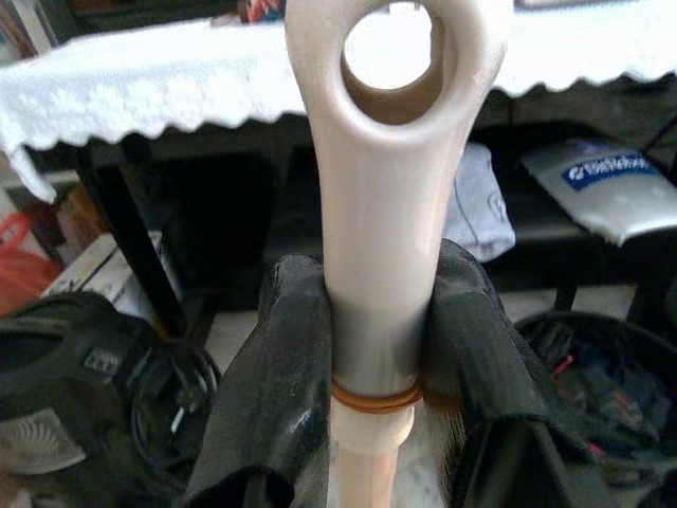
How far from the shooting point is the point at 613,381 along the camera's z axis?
631 mm

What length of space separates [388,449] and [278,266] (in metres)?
0.058

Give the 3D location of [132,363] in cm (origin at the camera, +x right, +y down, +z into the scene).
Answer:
(-33.8, 17.6, 67.6)

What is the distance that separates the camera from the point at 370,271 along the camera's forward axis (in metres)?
0.071

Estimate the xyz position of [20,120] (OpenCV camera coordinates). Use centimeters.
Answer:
(-48.8, -20.5, 63.1)

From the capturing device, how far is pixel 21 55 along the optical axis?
102.1 cm

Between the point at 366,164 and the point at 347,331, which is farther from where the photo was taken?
the point at 347,331

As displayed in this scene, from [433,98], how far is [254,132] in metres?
0.615

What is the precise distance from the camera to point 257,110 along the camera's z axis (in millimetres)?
615

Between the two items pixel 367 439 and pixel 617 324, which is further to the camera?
pixel 617 324

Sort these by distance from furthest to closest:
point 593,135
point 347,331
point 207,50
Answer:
point 593,135 > point 207,50 > point 347,331

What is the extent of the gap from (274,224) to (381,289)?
2.266ft

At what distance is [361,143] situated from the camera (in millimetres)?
59

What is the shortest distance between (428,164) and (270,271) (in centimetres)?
4.6

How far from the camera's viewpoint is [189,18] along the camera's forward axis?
2.723 feet

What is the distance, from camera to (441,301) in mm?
76

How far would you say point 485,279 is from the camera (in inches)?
3.25

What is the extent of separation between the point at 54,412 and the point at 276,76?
595 mm

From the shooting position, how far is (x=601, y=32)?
0.556 meters

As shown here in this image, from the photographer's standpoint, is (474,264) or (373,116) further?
(474,264)

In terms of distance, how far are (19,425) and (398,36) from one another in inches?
31.03

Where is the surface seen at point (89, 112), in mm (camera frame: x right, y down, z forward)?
(-379, -213, 625)

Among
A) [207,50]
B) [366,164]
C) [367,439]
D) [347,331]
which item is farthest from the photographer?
[207,50]
